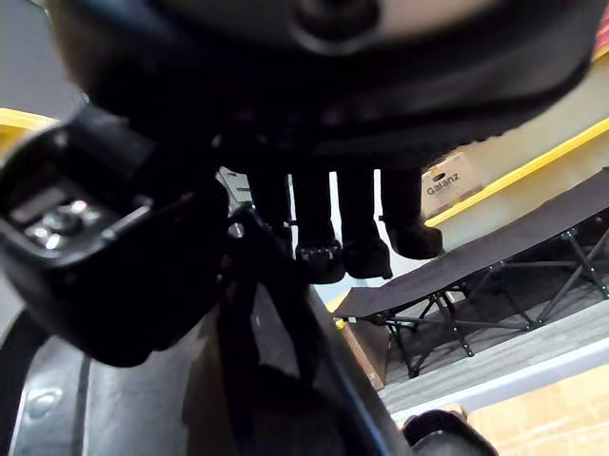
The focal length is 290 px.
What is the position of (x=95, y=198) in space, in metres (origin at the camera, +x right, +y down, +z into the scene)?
(-0.042, -0.007, 0.056)

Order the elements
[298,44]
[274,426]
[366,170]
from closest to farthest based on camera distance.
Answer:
[298,44], [274,426], [366,170]

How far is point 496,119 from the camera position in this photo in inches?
2.15

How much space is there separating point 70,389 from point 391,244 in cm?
11.2

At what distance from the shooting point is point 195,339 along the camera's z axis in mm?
79

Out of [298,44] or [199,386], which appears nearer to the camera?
[298,44]

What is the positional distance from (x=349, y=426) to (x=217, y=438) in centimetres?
2.9

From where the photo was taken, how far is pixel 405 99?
0.163 ft

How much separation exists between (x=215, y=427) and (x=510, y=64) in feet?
0.299

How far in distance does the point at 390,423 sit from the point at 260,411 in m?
0.031

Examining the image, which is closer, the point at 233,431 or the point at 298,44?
the point at 298,44

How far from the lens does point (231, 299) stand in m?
0.083

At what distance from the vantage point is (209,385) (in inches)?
2.80

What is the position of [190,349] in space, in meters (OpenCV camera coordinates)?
(-0.032, 0.030, 0.078)

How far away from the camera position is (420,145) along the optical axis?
0.200 feet

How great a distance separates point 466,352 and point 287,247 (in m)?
1.628

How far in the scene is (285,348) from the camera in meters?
0.075

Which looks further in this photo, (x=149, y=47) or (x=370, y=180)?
(x=370, y=180)

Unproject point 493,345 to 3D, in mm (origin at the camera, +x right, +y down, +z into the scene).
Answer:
(868, 518, 1364)

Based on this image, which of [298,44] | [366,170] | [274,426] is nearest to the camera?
[298,44]

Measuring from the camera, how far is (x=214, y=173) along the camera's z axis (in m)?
0.069

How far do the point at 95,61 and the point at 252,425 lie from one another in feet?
0.251

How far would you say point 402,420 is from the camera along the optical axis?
404 mm
